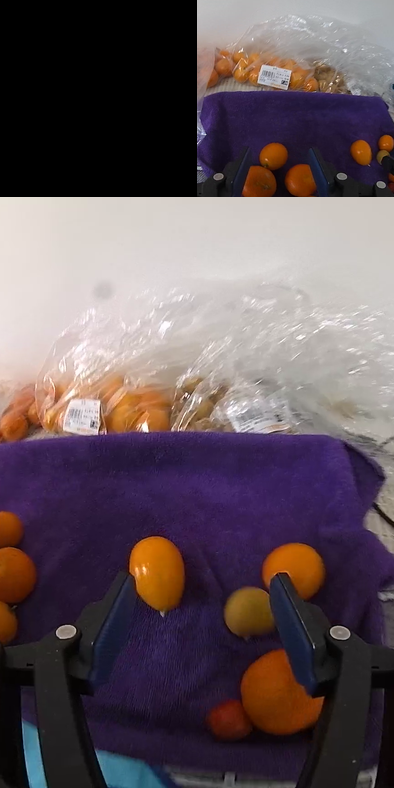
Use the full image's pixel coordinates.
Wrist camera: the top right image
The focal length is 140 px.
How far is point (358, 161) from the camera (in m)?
0.18
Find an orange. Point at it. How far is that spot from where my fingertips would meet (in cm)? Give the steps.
Where the fingertips would meet: pixel (279, 151), depth ≈ 13.1 cm
Orange: pixel (273, 156), depth ≈ 15.0 cm
Ahead = object depth − fingertip depth = 15.0 − 13.1 = 1.9 cm
Right of the fingertips ≈ -0.7 cm
Down from the fingertips ≈ 1.1 cm
Straight-line distance = √(ahead² + right² + down²) = √(1.9² + (-0.7)² + 1.1²) = 2.3 cm
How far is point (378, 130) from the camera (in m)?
0.24
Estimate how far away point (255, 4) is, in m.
0.22
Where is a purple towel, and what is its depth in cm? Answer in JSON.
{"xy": [293, 115], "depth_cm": 21.7}
